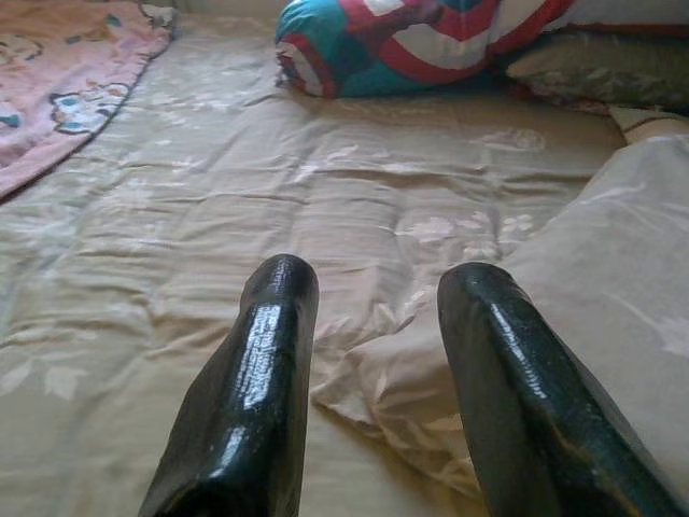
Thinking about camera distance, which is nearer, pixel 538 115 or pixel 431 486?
pixel 431 486

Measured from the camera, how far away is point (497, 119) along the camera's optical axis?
81.7 centimetres

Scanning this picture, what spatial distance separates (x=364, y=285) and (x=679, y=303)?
0.289 m

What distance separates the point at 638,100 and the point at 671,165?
400 mm

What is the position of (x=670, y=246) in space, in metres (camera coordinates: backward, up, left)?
(-0.398, 0.013, -0.305)

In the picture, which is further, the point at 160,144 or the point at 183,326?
the point at 160,144

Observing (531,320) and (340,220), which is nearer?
(531,320)

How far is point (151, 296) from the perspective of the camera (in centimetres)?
46.6

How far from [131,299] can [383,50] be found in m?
0.616

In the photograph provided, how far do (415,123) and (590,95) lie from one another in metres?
0.350

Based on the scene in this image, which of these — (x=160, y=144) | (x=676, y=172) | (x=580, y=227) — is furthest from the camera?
(x=160, y=144)

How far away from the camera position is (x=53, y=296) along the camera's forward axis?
17.98 inches

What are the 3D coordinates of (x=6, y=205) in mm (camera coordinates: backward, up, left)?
(-566, 73, 447)

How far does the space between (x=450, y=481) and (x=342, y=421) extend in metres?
0.097

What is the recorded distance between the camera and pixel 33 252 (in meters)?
0.505

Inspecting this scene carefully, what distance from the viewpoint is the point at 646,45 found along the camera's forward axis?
763 mm

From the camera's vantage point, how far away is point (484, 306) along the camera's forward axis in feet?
0.257

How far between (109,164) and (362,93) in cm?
47.4

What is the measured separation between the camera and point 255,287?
85 millimetres

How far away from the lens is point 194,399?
0.209ft

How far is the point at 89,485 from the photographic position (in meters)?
0.319

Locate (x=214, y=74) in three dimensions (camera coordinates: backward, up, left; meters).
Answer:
(-0.938, 0.406, 0.285)

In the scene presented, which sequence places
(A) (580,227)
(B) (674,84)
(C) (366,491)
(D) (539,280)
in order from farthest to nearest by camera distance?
(B) (674,84) > (A) (580,227) > (D) (539,280) > (C) (366,491)
